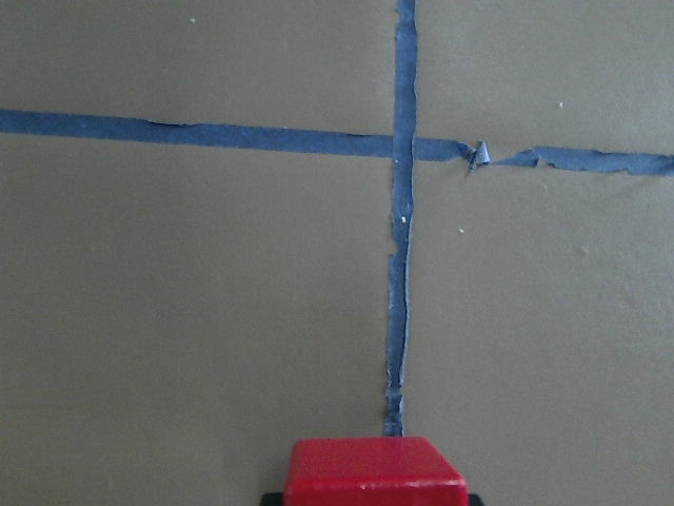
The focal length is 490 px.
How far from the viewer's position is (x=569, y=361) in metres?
0.21

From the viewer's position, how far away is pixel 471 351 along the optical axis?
206 mm

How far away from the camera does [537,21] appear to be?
22.5 cm

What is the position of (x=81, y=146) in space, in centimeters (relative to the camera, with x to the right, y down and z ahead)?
(-10.7, -4.6, 20.5)

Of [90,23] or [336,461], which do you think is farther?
[90,23]

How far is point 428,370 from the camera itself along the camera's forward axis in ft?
0.67

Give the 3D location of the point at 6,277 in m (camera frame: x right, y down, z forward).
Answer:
(-0.133, 0.009, 0.197)

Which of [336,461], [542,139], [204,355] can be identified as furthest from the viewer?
[542,139]

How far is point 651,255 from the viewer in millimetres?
217

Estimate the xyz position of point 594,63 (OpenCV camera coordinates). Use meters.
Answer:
(0.118, -0.089, 0.225)

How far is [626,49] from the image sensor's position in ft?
0.74

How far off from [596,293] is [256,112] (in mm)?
167

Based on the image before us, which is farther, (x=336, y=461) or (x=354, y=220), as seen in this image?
(x=354, y=220)

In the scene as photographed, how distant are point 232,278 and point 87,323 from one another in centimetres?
6.0

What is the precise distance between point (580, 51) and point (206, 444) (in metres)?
0.24

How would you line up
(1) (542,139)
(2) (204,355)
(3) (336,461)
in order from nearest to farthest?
(3) (336,461) < (2) (204,355) < (1) (542,139)

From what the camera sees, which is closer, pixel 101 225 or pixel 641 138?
pixel 101 225

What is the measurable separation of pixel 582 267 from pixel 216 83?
0.18m

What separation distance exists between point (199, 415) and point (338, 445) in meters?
0.06

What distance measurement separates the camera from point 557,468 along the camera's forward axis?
20.3 cm

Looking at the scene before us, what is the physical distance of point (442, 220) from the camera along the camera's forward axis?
0.21m

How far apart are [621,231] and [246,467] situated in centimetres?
18.9

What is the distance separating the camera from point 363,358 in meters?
0.20
